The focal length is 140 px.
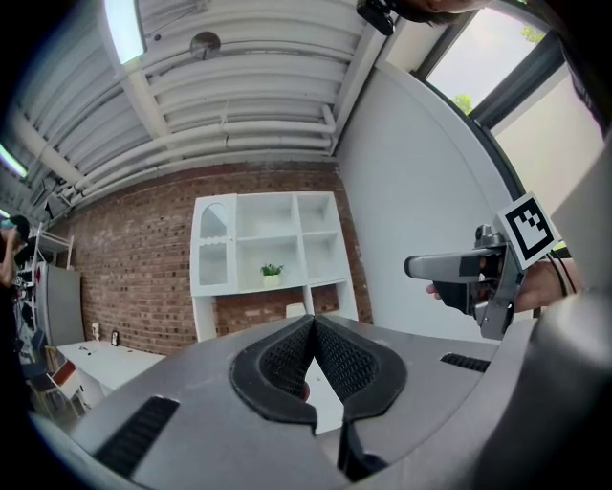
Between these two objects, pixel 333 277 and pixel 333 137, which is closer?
pixel 333 277

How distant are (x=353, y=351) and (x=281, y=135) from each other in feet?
5.128

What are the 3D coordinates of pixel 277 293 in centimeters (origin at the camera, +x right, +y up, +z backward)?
(-25.7, -39.8, -108.8)

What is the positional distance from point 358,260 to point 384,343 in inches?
52.32

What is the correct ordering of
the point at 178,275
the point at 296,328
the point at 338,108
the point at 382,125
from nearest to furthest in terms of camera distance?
the point at 296,328
the point at 382,125
the point at 178,275
the point at 338,108

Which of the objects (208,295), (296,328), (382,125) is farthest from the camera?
(382,125)

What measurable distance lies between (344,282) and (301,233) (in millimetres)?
447

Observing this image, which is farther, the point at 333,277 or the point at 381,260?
the point at 381,260

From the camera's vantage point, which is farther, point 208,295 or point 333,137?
point 333,137

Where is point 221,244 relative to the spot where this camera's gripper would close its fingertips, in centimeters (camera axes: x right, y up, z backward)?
(-55.2, 4.2, -69.5)

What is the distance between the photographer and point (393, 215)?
0.944 m

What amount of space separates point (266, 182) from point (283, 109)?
0.801 metres

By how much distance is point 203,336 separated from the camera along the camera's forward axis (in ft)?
2.210

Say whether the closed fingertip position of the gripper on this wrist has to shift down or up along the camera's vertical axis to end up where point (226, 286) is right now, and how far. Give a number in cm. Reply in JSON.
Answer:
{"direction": "down", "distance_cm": 19.8}

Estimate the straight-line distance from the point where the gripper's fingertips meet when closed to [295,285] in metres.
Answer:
0.763

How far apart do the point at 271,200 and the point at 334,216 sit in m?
0.482

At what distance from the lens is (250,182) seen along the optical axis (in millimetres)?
1313

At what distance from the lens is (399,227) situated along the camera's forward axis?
906 millimetres

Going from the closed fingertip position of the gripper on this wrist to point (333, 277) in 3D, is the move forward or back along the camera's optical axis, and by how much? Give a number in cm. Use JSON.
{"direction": "forward", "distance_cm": 79.3}

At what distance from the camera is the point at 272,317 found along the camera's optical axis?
102.8 cm

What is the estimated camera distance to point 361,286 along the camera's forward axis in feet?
4.105

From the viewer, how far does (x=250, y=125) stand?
958mm

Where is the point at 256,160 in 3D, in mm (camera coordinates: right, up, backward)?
(-586, 900, -1405)

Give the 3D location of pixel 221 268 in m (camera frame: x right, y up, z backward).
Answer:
(-0.524, -0.151, -0.768)

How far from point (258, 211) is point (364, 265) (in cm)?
106.7

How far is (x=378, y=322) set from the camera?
1137 mm

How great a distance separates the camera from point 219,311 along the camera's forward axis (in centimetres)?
95.8
